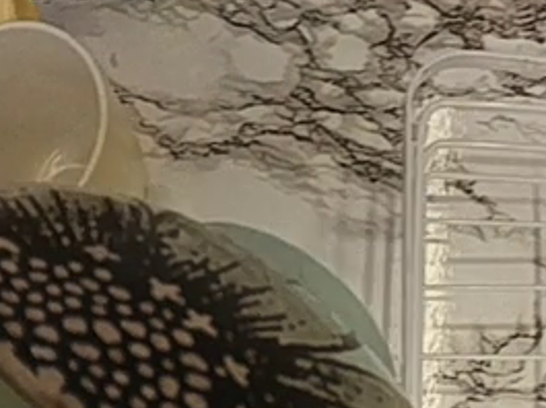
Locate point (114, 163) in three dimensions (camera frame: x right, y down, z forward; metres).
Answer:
(-0.059, -0.014, 0.253)

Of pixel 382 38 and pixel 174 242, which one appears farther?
pixel 382 38

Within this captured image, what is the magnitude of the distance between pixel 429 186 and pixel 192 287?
0.267 metres

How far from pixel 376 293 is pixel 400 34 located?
0.437 feet

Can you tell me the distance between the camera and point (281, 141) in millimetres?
336

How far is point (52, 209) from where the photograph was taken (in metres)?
0.075

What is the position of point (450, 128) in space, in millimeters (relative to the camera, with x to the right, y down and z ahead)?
(87, -37, 332)

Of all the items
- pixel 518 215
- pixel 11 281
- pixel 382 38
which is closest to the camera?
pixel 11 281

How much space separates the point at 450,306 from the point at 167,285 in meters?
0.262

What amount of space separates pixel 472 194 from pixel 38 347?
0.292 m

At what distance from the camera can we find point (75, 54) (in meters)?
0.248

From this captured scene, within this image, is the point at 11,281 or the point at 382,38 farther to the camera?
the point at 382,38

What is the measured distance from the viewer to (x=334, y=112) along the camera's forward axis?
1.107 feet

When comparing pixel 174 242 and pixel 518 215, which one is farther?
pixel 518 215

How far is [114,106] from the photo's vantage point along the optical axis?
9.91 inches

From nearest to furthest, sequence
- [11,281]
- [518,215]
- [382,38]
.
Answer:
[11,281]
[518,215]
[382,38]

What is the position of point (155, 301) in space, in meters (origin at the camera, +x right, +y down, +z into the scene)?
(-0.012, 0.009, 0.067)

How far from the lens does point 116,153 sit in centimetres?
25.0

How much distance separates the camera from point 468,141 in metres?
0.330

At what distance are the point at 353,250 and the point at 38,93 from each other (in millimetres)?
158

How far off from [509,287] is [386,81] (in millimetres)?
118

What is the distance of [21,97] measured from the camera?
11.18 inches

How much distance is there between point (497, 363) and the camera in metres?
0.304
